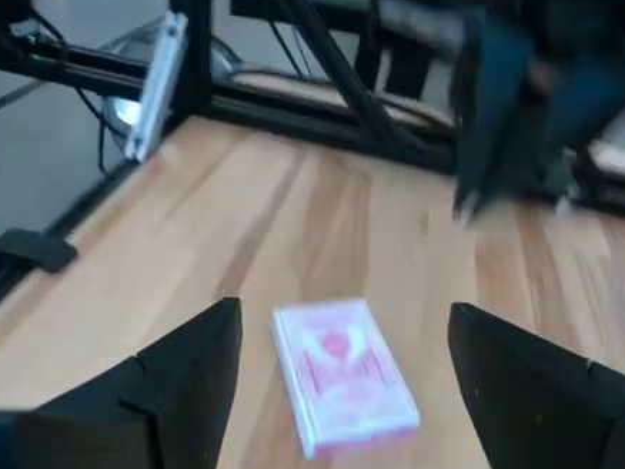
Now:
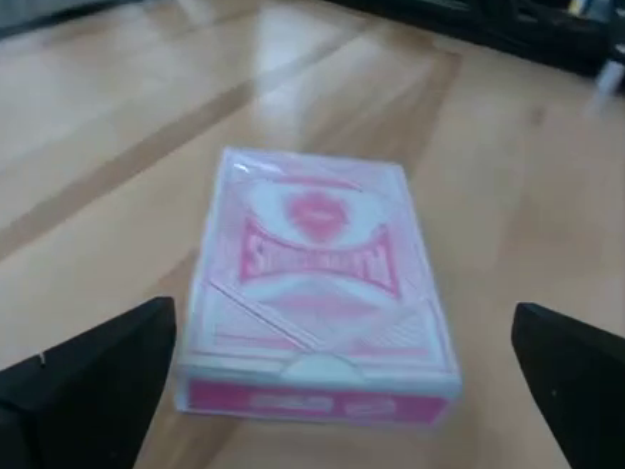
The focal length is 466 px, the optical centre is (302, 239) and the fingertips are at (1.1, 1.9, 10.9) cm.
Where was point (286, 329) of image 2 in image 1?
[345, 413]
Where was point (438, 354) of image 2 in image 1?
[408, 406]
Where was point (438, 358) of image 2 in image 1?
[409, 408]
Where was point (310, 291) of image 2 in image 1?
[347, 390]
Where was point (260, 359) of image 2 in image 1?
[340, 432]
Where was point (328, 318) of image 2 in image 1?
[360, 402]
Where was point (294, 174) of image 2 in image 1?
[317, 321]
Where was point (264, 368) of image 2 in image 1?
[343, 434]
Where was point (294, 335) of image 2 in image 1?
[349, 415]
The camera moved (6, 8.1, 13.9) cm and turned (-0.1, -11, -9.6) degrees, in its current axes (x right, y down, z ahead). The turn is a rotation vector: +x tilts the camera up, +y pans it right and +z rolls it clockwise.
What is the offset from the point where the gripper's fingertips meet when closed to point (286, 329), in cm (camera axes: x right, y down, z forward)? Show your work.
Same point in image 1: (345, 413)
Lens distortion: small
With the camera's turn undone = (345, 413) rotated by (0.1, 11, 9.6) degrees = (406, 430)
Disparity in x = 406 - 286 = 120 px
Pixels from centre = 406 - 302 = 104 px
Depth = (focal length * move right - pixels from centre * move ahead) / disparity = (466 * 6 - 104 * 13.9) / 120 = (2796 - 1445.6) / 120 = 1350.4 / 120 = 11.3 cm
Right of the camera = (x - centre x) * depth / focal length = (286 - 302) * 11.3 / 466 = -0.4 cm
Down from the camera = (y - centre y) * depth / focal length = (329 - 239) * 11.3 / 466 = 2.2 cm
From the fingertips = (right, down, depth) - fingertips = (-0.4, 2.2, 11.3) - (1.1, 1.9, 10.9) = (-1.5, 0.3, 0.4) cm
If I closed now, would that point be between the fingertips? yes
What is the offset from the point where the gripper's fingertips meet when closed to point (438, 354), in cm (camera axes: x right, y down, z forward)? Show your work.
Same point in image 1: (408, 406)
Lens distortion: small
With the camera's turn undone = (408, 406) rotated by (0.1, 11, 9.6) degrees = (475, 439)
Disparity in y = 439 - 354 = 85 px
Pixels from centre = 439 - 239 = 200 px
Depth = (focal length * move down - pixels from centre * move ahead) / disparity = (466 * 8.1 - 200 * 13.9) / 85 = (3774.6 - 2780) / 85 = 994.6 / 85 = 11.7 cm
Right of the camera = (x - centre x) * depth / focal length = (438 - 302) * 11.7 / 466 = 3.4 cm
Down from the camera = (y - centre y) * depth / focal length = (354 - 239) * 11.7 / 466 = 2.9 cm
From the fingertips = (right, down, depth) - fingertips = (3.4, 2.9, 11.7) - (1.1, 1.9, 10.9) = (2.3, 1.0, 0.8) cm
If I closed now, would that point be between the fingertips? maybe
